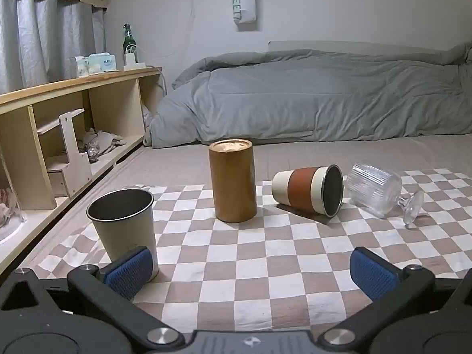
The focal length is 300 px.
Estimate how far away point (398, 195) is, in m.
0.456
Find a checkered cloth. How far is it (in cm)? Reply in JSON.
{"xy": [275, 271], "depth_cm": 35.7}
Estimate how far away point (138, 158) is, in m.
1.005
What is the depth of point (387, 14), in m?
1.314
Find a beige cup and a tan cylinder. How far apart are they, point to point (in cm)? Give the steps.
Beige cup: pixel (310, 189), depth ~ 44.8 cm
Tan cylinder: pixel (230, 156), depth ~ 44.1 cm
Offset in the image plane ~ 13.0 cm
Depth offset = 44.8 - 44.1 = 0.7 cm
Straight-line distance = sqrt(offset in the image plane**2 + depth offset**2) = sqrt(13.0**2 + 0.7**2) = 13.0 cm
